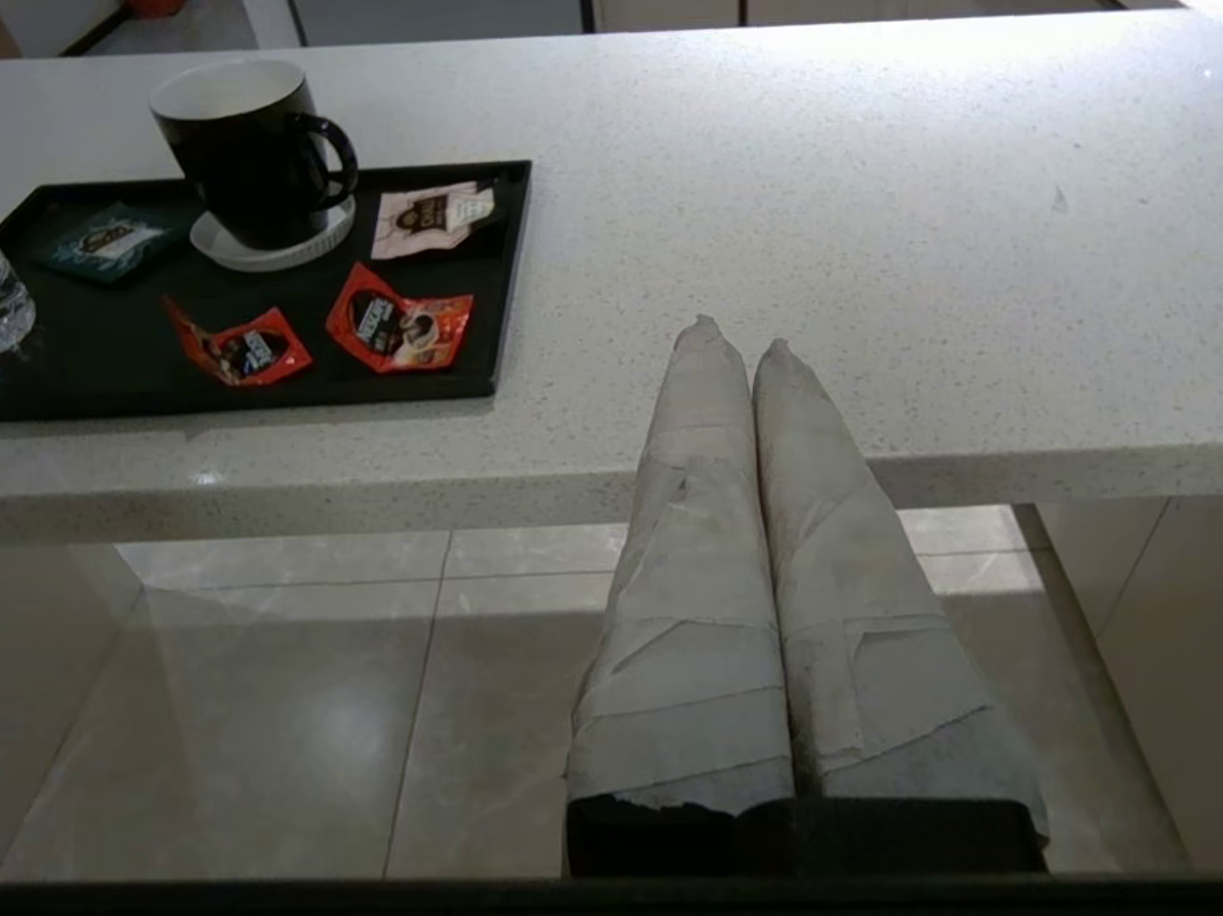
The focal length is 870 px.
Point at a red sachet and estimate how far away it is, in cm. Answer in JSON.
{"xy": [399, 335], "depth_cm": 47.9}
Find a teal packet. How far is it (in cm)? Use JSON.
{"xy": [126, 235], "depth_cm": 56.9}
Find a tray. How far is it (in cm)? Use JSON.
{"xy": [97, 364], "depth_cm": 47.0}
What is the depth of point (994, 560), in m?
1.51
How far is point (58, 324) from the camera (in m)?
0.50
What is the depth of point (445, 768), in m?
1.27
